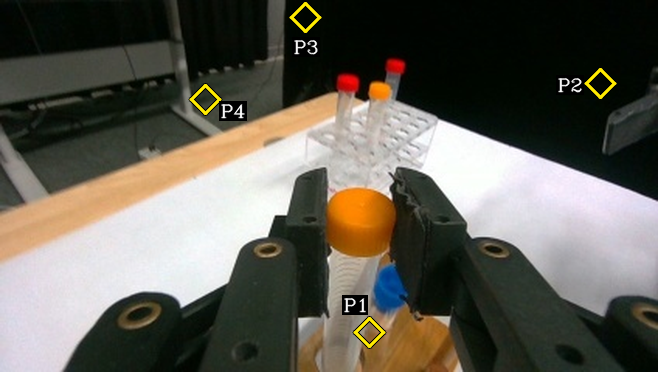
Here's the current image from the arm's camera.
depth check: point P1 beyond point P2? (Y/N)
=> N.
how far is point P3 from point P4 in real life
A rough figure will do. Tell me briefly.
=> The straight-line distance between point P4 and point P3 is 94 centimetres.
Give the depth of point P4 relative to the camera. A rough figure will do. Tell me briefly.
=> The range from the camera to point P4 is 203 centimetres.
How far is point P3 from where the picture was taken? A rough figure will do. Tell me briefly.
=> The range from the camera to point P3 is 137 centimetres.
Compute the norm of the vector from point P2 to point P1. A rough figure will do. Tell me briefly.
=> Measured in 3D, the distance from point P2 to point P1 is 83 centimetres.
